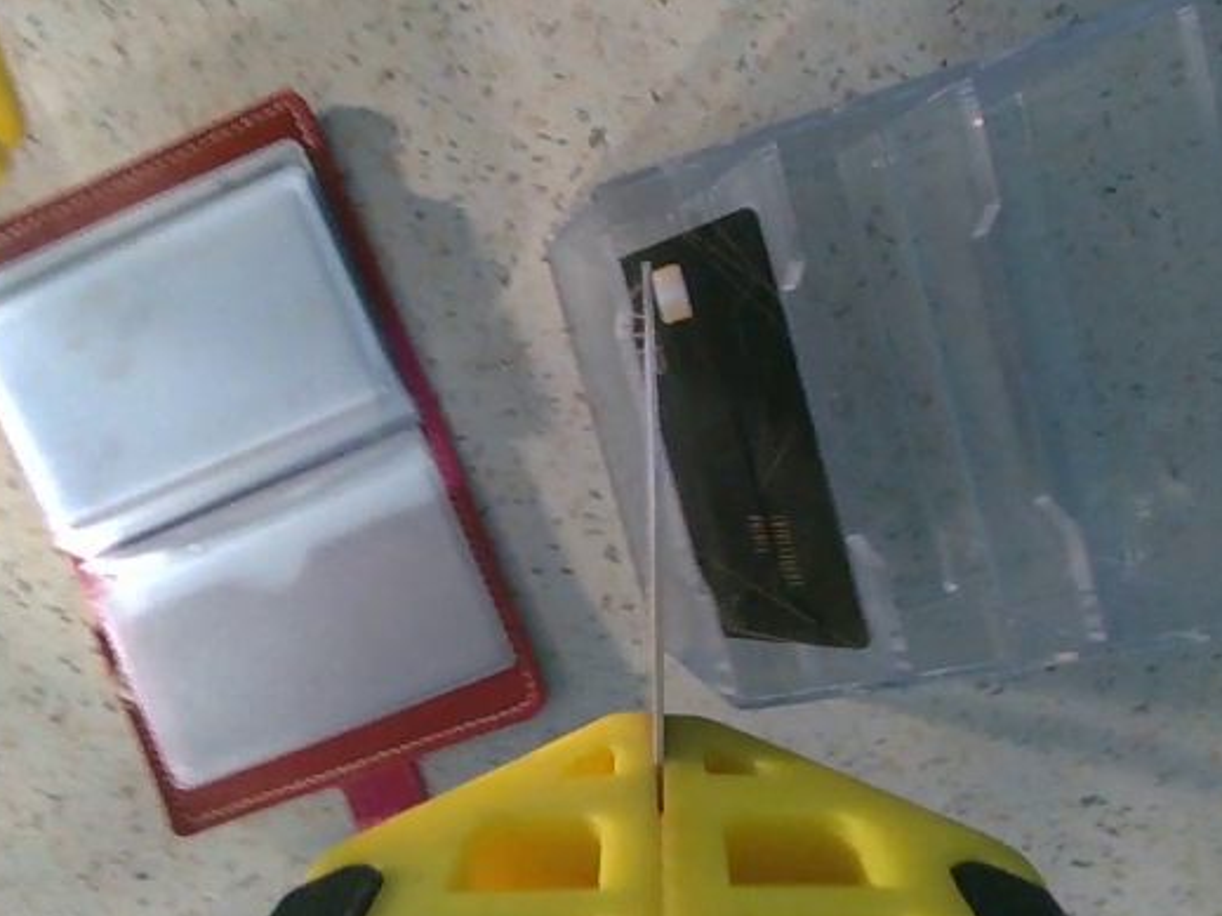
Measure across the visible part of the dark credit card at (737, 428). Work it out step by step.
Actual size ≈ 8.4 cm
Opposite edges: (686, 233), (793, 641)
Size in pixels = √((793 - 686)² + (641 - 233)²) = 422 px
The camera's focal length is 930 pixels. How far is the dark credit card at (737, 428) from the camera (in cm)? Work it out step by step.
Distance = focal length × actual size / size in pixels = 930 × 8.4 / 422 = 18.5 cm
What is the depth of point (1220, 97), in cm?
19.8
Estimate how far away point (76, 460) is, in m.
0.22
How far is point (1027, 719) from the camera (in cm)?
21.7
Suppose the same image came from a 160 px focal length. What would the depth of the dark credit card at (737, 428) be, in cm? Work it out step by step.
Distance = focal length × actual size / size in pixels = 160 × 8.4 / 422 = 3.2 cm
